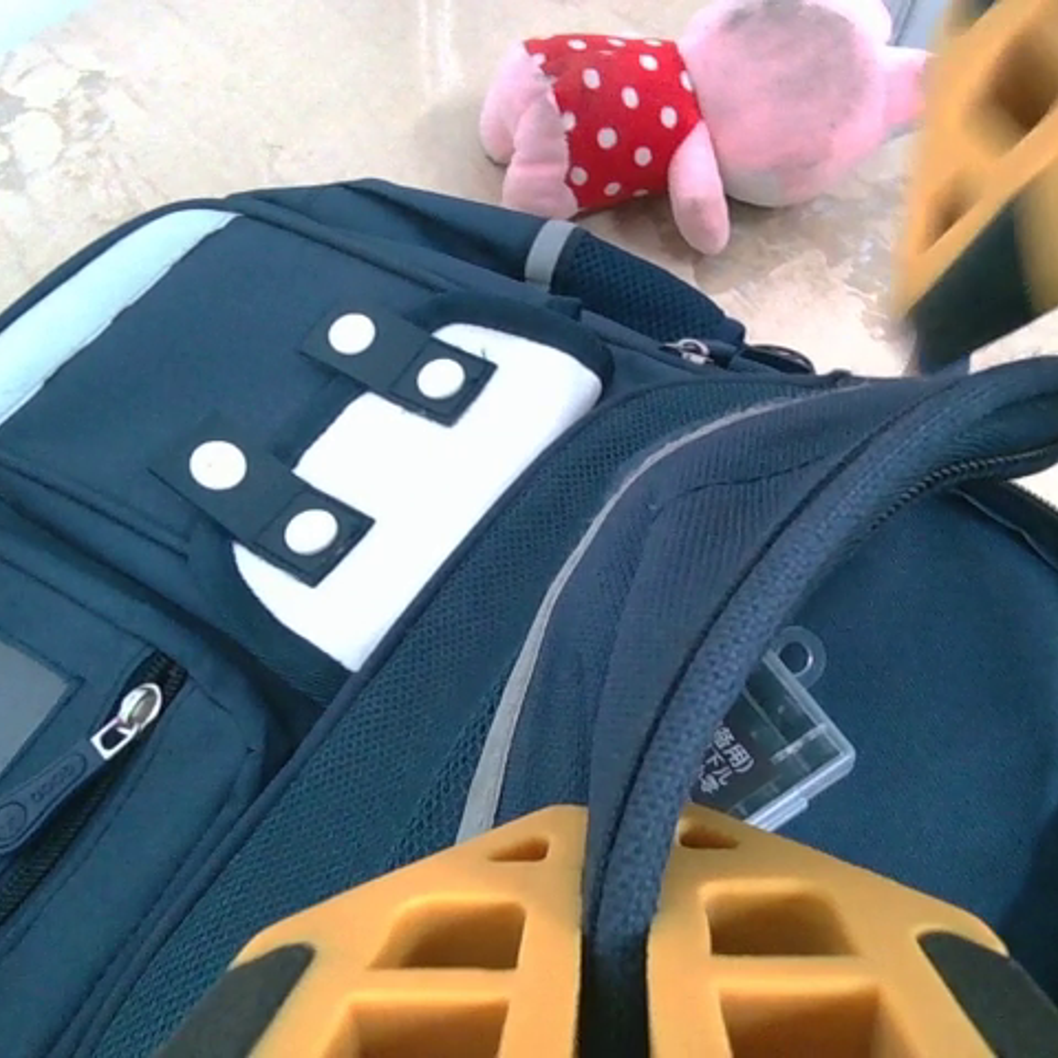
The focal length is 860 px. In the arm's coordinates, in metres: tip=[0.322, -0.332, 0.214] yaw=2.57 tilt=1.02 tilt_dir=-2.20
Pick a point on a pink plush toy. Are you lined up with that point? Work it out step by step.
Pink plush toy: at (664, 113)
Spot straight below the gripper: (606, 837)
Gap right in the image ≈ 0.037 m
Gap up in the image ≈ 0.334 m
Image right, in the arm's axes = (cos(yaw), sin(yaw)) = (cos(2.57), sin(2.57)) = (-0.841, 0.541)
Image up, in the arm's axes = (-sin(yaw), cos(yaw)) = (-0.541, -0.841)
Move = gap right * image right + gap up * image up = 0.037 * (-0.841, 0.541) + 0.334 * (-0.541, -0.841) = (-0.212, -0.261) m
Goal = tip + move = (0.322, -0.332) + (-0.212, -0.261) = (0.110, -0.593) m
Distance to move = sqrt((-0.212)^2 + (-0.261)^2) = 0.336 m
Lined up (within 0.02 m)? 0.336 >= 0.02, so no
